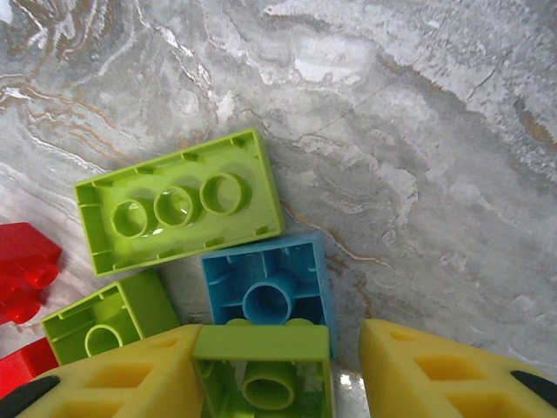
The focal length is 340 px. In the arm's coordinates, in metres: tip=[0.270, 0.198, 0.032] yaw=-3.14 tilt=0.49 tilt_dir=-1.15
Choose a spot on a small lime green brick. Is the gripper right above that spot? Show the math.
Small lime green brick: at (261, 344)
Going straight down, the gripper lands at: (283, 338)
Offset right in the picture ≈ -0.004 m
Offset up in the picture ≈ 0.002 m
Picture right, in the arm's axes = (cos(yaw), sin(yaw)) = (cos(-3.14), sin(-3.14)) = (-1.000, -0.002)
Picture up, in the arm's axes = (-sin(yaw), cos(yaw)) = (0.002, -1.000)
Move = offset right × picture right + offset up × picture up = -0.004 × (-1.000, -0.002) + 0.002 × (0.002, -1.000) = (0.004, -0.002) m
New position = tip + move = (0.270, 0.198) + (0.004, -0.002) = (0.274, 0.196) m
Distance to move = √(0.004² + (-0.002)²) = 0.004 m
Lined up (within 0.02 m)? 0.004 < 0.02, so yes
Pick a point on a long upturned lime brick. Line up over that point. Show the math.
Long upturned lime brick: at (178, 200)
Going straight down, the gripper lands at: (283, 338)
Offset right in the picture ≈ -0.037 m
Offset up in the picture ≈ 0.039 m
Picture right, in the arm's axes = (cos(yaw), sin(yaw)) = (cos(-3.14), sin(-3.14)) = (-1.000, -0.002)
Picture up, in the arm's axes = (-sin(yaw), cos(yaw)) = (0.002, -1.000)
Move = offset right × picture right + offset up × picture up = -0.037 × (-1.000, -0.002) + 0.039 × (0.002, -1.000) = (0.037, -0.039) m
New position = tip + move = (0.270, 0.198) + (0.037, -0.039) = (0.307, 0.159) m
Distance to move = √(0.037² + (-0.039)²) = 0.054 m
Lined up to begin with (within 0.02 m)? 0.054 ≥ 0.02, so no
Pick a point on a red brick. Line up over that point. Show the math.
Red brick: at (22, 270)
Going straight down, the gripper lands at: (283, 338)
Offset right in the picture ≈ -0.088 m
Offset up in the picture ≈ 0.017 m
Picture right, in the arm's axes = (cos(yaw), sin(yaw)) = (cos(-3.14), sin(-3.14)) = (-1.000, -0.002)
Picture up, in the arm's axes = (-sin(yaw), cos(yaw)) = (0.002, -1.000)
Move = offset right × picture right + offset up × picture up = -0.088 × (-1.000, -0.002) + 0.017 × (0.002, -1.000) = (0.088, -0.017) m
New position = tip + move = (0.270, 0.198) + (0.088, -0.017) = (0.358, 0.181) m
Distance to move = √(0.088² + (-0.017)²) = 0.090 m
Lined up to begin with (within 0.02 m)? 0.090 ≥ 0.02, so no
